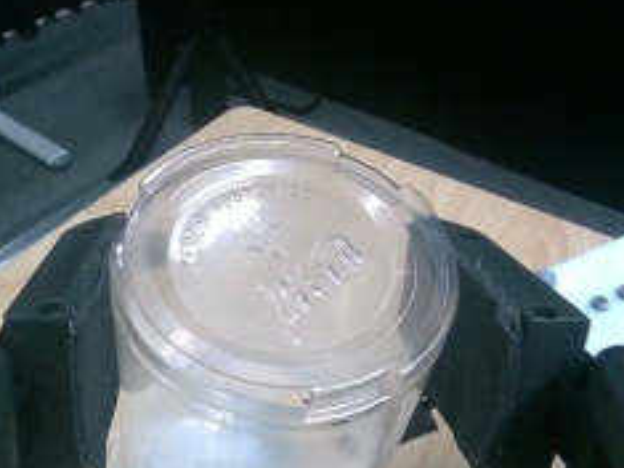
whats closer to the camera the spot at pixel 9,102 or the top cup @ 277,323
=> It looks like the top cup @ 277,323 is nearer.
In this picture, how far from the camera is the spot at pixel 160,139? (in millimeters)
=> 1704 mm or so.
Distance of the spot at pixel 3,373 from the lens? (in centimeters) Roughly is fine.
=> Depth: 6 cm.
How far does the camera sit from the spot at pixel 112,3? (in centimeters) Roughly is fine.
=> I'd estimate 239 cm.
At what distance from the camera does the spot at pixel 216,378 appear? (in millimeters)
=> Maybe 75 mm.
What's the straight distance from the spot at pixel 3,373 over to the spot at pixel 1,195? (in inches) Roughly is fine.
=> It's about 61 in.
